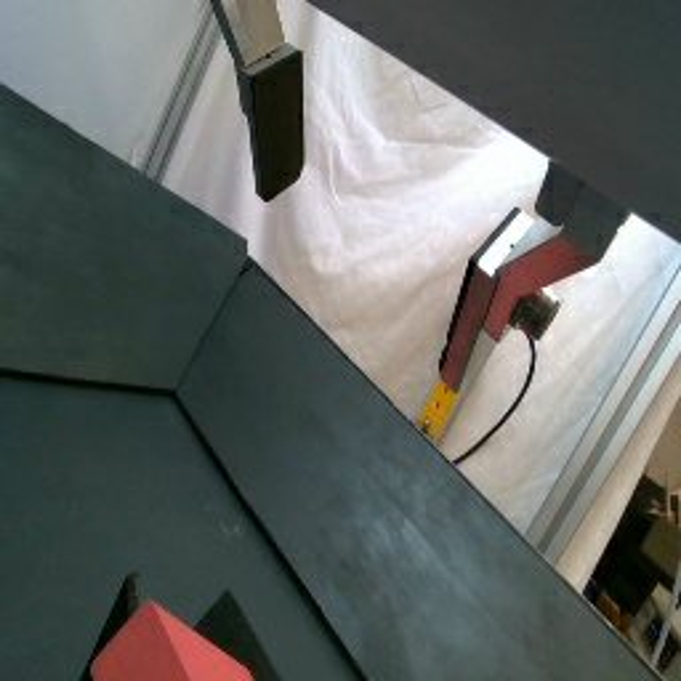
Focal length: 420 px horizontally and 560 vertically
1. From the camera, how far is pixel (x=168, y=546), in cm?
35.6 centimeters.
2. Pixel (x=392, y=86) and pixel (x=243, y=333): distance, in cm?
43.1 centimeters.
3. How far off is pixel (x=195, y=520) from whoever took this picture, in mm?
402 millimeters.
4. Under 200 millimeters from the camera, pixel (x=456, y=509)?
No.
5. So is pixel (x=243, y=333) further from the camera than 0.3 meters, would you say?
Yes.
